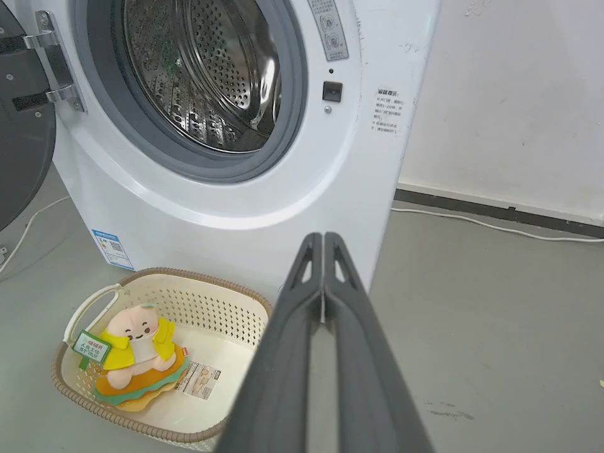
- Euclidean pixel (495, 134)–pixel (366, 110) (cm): 63
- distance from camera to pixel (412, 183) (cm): 94
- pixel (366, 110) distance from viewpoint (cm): 34
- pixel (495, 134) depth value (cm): 78
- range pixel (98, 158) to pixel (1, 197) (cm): 14
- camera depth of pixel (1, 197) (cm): 46
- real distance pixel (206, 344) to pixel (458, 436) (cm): 48
